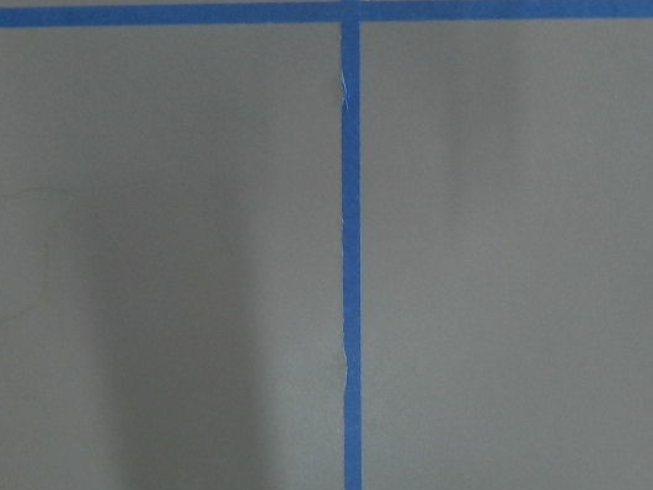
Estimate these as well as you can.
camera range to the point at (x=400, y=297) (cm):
31.8
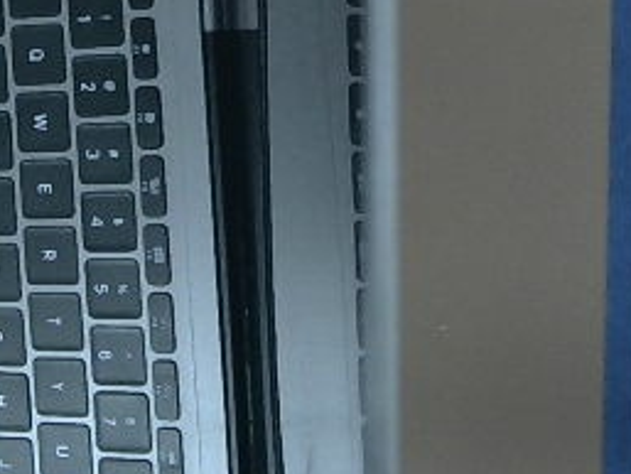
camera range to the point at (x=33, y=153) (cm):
32.6
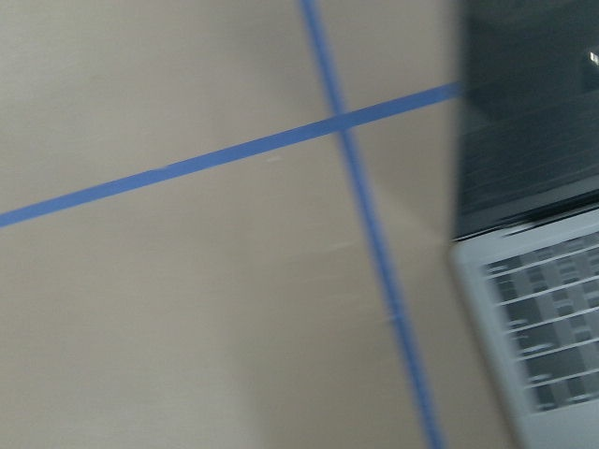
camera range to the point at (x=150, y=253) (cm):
32.1
